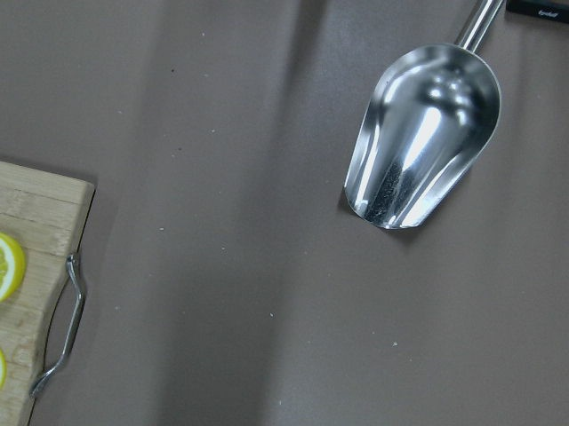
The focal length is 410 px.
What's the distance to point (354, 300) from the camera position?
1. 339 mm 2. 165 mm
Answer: 1
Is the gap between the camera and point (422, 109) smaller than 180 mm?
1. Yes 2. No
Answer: 2
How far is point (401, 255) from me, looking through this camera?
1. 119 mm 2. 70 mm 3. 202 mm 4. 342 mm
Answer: 4
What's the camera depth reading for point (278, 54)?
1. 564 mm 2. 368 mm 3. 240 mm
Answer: 2
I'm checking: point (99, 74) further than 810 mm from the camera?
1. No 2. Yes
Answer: 1
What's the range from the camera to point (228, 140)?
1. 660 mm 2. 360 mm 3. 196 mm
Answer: 2
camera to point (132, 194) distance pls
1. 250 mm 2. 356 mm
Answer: 2
